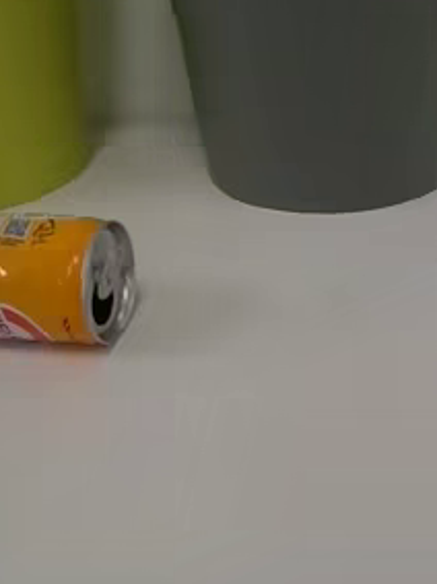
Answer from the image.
Prompt: distance from camera to the point at x=213, y=393? Report lengths in mm. Roughly is fine.
Response: 314

Prompt: distance from camera to the point at x=128, y=488? Report lengths in mm. Roughly is fine.
Response: 274

Prompt: distance from camera to the point at x=203, y=192? Report lengths in mm. Roughly is fine.
Response: 487

Prompt: distance from camera to the point at x=157, y=102? Report lengths in mm. Roughly is fine.
Response: 616

Prompt: distance from camera to the point at x=135, y=475? Report lengths in mm. Roughly is fine.
Response: 280

Prompt: distance from camera to the point at x=400, y=582? Report lengths in mm. Roughly is fine.
Response: 229

Prompt: In this picture, how far from the camera is the point at x=374, y=128? Report lengths in mm. Roughly is fine.
Response: 420

Prompt: Straight-line distance, the point at x=374, y=128 to the point at x=400, y=582? Report lengths in mm. Roughly is fine.
Response: 257

